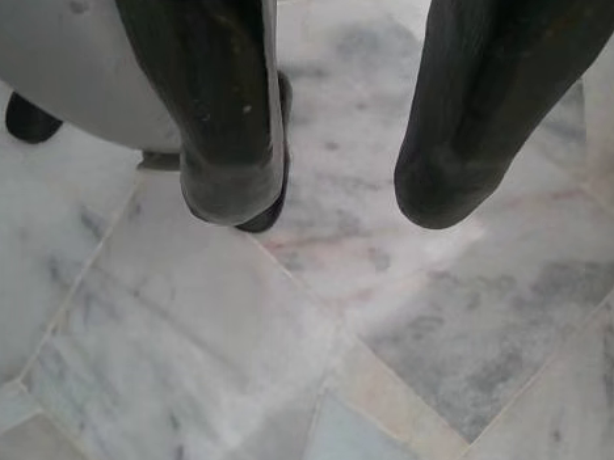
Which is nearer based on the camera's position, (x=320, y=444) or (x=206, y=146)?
(x=206, y=146)

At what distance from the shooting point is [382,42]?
0.613 m

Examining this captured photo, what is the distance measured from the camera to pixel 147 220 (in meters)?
0.617

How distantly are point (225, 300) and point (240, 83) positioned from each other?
0.568 meters

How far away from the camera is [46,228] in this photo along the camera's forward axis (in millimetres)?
618

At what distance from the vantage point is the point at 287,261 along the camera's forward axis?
0.612m

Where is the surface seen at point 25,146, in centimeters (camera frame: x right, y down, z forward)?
(-34.7, -10.4, 62.2)

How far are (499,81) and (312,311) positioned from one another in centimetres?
56.0

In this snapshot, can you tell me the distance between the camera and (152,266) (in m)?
0.615

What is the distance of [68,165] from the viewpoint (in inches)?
24.42

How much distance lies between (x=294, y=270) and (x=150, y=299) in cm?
17.6

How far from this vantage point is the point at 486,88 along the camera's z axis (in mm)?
62

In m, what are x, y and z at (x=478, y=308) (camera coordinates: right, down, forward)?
(0.199, 0.092, 0.608)

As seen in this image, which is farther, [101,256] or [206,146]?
[101,256]

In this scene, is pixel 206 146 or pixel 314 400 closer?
pixel 206 146

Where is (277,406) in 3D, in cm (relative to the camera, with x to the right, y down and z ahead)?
(-3.5, 20.6, 60.6)

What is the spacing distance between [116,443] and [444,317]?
41.3 centimetres

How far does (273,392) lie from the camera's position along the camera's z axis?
1.990 ft

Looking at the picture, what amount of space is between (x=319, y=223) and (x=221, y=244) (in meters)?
0.120

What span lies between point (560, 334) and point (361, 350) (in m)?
0.233

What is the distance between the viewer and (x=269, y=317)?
0.610 m
